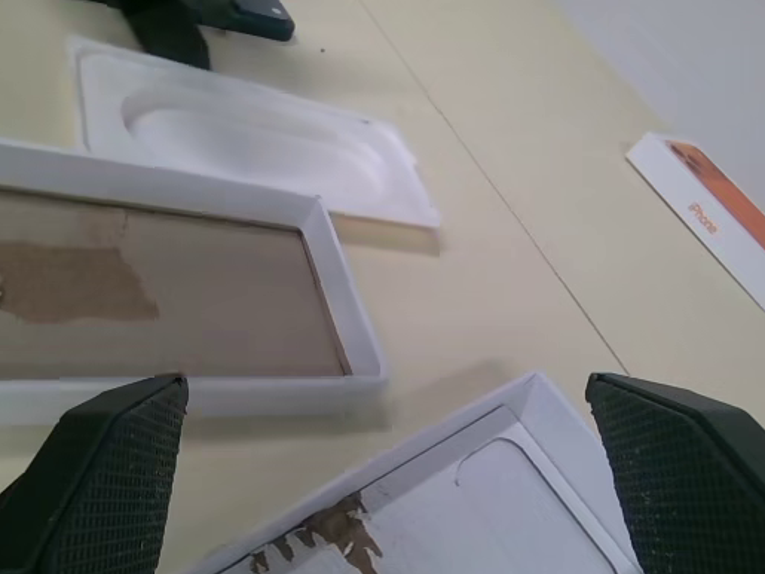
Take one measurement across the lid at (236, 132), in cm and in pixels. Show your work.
Physical size ~ 18.1 cm
Edge pixels: (78, 94), (418, 176)
Apparent size = sqrt((418 - 78)**2 + (176 - 94)**2) = 350 px
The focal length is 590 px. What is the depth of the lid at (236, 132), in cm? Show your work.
Distance from the camera = focal length * physical size / apparent size = 590 * 18.1 / 350 = 30.5 cm
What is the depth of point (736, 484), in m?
0.064
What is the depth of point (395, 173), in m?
0.334
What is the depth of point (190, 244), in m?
0.235
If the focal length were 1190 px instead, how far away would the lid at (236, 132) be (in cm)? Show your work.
Distance from the camera = focal length * physical size / apparent size = 1190 * 18.1 / 350 = 61.5 cm
